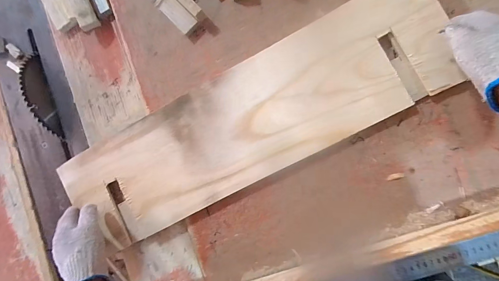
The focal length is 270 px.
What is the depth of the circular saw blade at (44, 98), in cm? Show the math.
Opposite edges: (32, 55), (61, 140)
Actual size ≈ 18.0 cm
Apparent size = sqrt((61 - 32)^2 + (140 - 55)^2) = 90 px
Depth = focal length * actual size / apparent size = 270 * 18.0 / 90 = 54.0 cm
